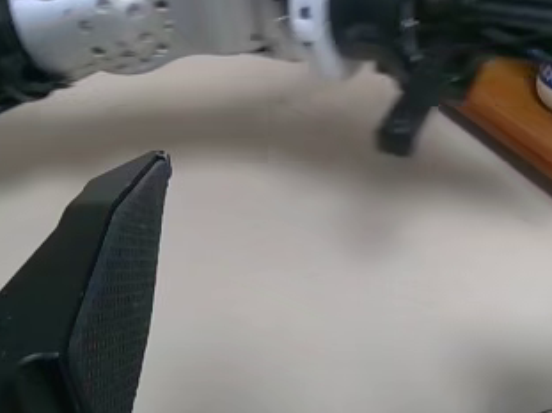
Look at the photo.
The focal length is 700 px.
Query: closest to cam between the spot at (334, 392) and the spot at (249, 257)?
Result: Looks like the spot at (334, 392).
Query: how far away is the spot at (13, 412) from the camera in this shot
Result: It's about 6.8 centimeters away.
Query: Guess how far the spot at (352, 218) is from the lens.
Result: Depth: 31.7 centimeters.
